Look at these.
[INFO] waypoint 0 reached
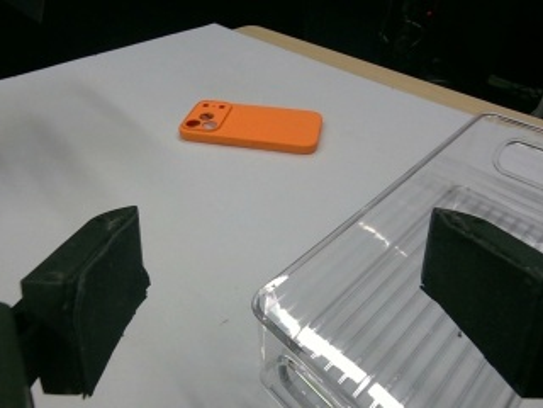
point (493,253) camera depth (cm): 7.8
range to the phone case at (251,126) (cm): 39.8
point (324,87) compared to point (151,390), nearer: point (151,390)
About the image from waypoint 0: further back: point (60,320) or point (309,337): point (309,337)
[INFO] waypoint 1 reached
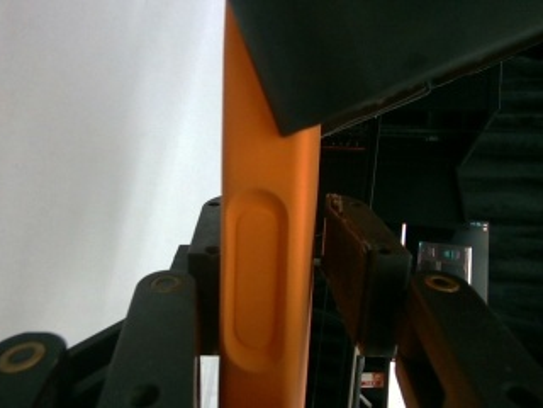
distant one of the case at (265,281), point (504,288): point (504,288)
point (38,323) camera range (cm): 15.8
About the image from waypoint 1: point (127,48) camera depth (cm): 19.8
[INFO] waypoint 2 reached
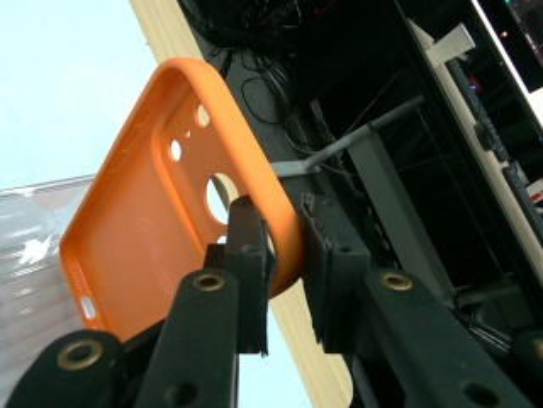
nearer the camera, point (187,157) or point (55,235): point (187,157)
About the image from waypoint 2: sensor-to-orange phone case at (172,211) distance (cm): 12.9
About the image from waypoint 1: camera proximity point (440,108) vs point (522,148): point (440,108)
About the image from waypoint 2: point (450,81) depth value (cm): 111.5
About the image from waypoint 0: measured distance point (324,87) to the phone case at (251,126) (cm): 15.2
